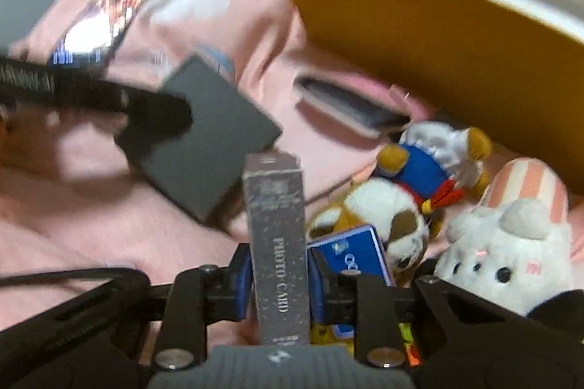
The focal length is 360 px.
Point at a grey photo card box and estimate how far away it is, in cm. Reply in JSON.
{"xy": [278, 239], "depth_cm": 10.6}
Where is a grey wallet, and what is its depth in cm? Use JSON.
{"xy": [206, 138], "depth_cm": 18.8}
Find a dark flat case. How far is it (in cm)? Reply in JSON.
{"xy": [345, 105], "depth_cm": 22.1}
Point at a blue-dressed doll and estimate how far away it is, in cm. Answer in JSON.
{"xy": [427, 162], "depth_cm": 18.2}
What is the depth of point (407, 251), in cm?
17.0
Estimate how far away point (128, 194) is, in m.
0.192
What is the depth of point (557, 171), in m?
0.186
